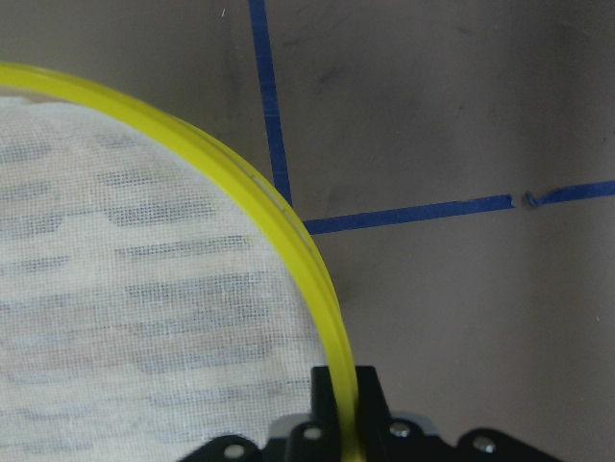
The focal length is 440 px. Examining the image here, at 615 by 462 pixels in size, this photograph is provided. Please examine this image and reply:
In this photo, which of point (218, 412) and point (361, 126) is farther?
point (361, 126)

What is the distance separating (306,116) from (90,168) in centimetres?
15.9

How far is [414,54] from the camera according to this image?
289mm

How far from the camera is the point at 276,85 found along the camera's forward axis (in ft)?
0.947

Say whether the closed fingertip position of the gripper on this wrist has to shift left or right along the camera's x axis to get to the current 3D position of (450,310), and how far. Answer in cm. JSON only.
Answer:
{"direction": "right", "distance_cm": 8.6}

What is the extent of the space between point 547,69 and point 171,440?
0.306m

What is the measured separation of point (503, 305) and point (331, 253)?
0.128 meters

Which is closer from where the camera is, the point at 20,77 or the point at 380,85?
the point at 20,77

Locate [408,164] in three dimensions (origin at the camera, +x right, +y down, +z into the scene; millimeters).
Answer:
(64, -43, 299)

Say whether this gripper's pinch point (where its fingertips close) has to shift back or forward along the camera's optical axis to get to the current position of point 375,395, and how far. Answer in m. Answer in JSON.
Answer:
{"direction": "back", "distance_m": 0.024}

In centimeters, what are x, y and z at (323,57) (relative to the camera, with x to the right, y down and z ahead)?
(0.6, -11.0, 28.7)

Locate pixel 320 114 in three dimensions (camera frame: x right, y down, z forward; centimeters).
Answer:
(0.5, -7.5, 29.2)

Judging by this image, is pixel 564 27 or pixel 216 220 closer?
pixel 216 220

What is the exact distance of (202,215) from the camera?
6.37 inches

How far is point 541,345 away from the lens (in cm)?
32.0

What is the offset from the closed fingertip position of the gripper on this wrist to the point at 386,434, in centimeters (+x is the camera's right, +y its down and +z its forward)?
(0.8, -0.8, -4.8)

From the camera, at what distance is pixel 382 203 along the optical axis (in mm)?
302

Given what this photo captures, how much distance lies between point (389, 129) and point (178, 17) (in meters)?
0.153

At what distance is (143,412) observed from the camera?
175mm

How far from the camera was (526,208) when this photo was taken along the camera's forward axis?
0.306 metres

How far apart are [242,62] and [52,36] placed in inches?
4.77

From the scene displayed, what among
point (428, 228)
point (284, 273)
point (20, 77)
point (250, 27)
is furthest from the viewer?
point (428, 228)

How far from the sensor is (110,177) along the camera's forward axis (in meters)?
0.163

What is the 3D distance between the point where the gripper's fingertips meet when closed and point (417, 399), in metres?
0.188

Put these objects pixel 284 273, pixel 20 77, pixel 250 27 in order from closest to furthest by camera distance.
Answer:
pixel 20 77
pixel 284 273
pixel 250 27

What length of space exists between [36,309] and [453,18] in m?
0.283

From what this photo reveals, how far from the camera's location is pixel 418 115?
0.965 feet
